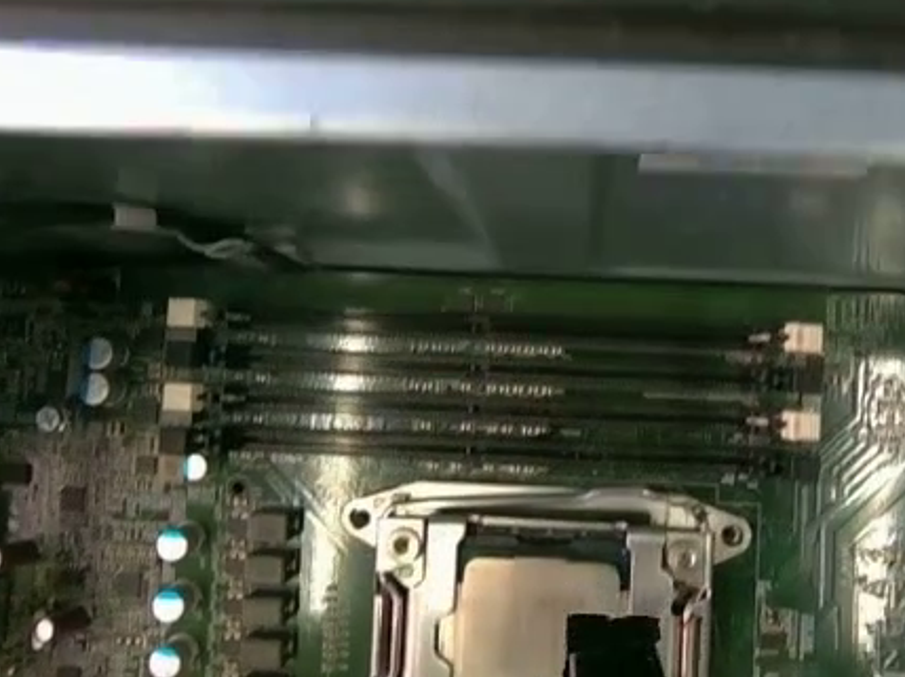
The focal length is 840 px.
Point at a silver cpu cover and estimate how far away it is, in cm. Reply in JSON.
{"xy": [486, 566], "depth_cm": 20.4}
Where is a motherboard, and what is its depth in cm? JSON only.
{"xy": [260, 513], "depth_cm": 20.7}
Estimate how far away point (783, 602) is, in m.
0.210
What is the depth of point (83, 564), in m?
0.212
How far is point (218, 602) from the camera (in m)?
0.211
